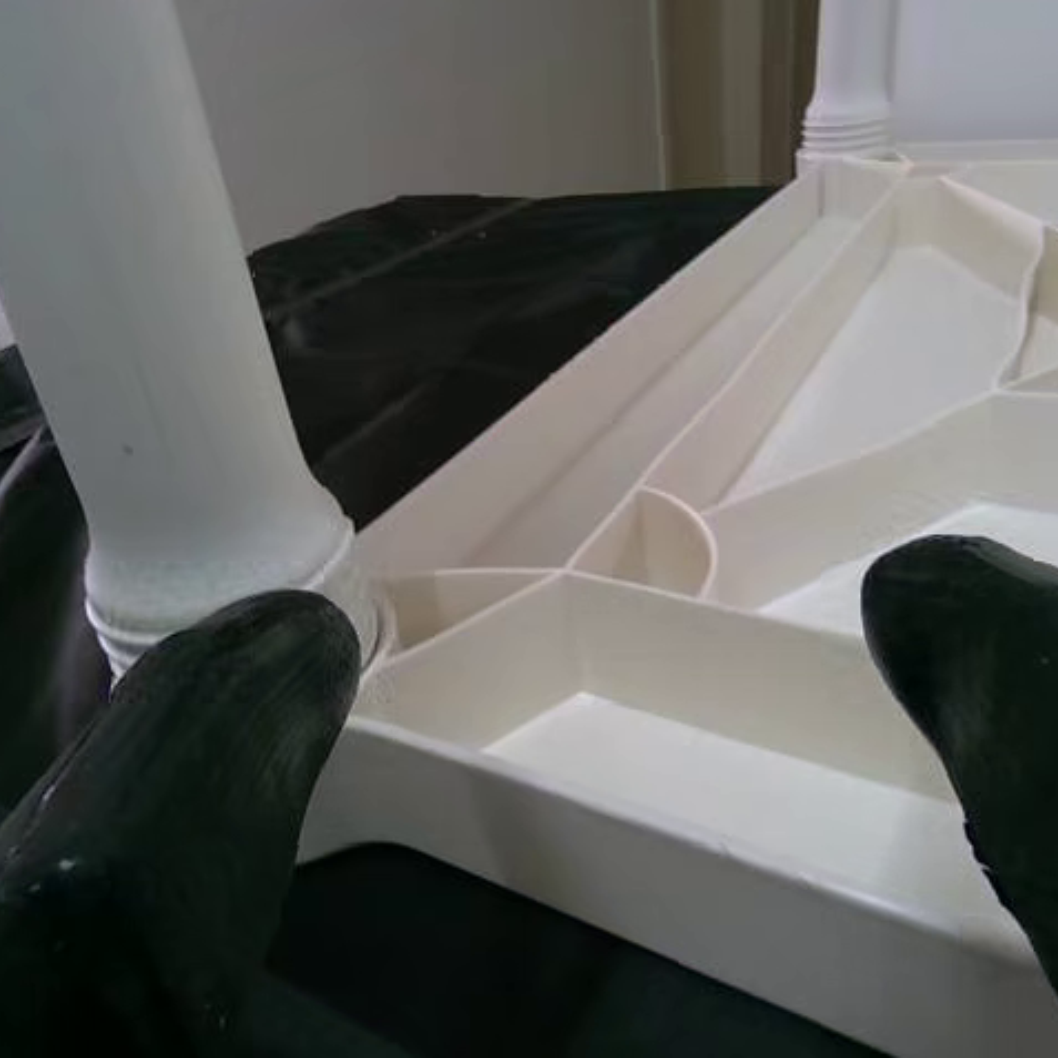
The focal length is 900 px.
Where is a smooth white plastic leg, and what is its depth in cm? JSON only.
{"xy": [65, 105], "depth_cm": 10.5}
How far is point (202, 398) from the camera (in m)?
0.125
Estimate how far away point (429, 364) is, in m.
0.423
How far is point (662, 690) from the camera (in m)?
0.162
